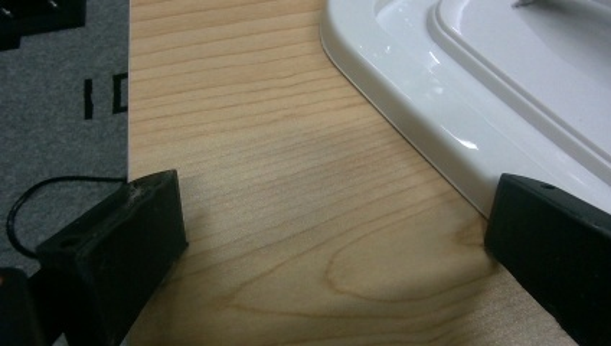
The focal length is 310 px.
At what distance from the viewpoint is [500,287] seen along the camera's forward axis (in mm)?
92

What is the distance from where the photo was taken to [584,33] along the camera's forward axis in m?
0.127

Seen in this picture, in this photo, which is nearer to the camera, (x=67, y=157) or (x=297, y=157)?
(x=297, y=157)

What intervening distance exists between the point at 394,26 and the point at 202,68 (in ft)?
0.262

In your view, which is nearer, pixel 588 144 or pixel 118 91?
pixel 588 144

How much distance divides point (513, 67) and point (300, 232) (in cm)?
10.5

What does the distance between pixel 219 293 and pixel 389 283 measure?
5.0 centimetres

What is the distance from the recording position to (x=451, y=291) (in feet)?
0.301

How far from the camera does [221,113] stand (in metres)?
0.118

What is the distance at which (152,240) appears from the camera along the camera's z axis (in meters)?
0.070

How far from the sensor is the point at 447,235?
0.099 metres

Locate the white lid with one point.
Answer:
(463, 94)

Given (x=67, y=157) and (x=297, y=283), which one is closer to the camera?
(x=297, y=283)

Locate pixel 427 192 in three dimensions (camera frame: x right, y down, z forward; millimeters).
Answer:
(41, 6, 105)

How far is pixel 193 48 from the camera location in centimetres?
13.2

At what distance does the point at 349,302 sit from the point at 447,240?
0.120 ft

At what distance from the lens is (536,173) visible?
0.086 meters

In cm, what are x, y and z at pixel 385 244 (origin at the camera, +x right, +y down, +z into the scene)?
(2.5, 2.2, 9.8)
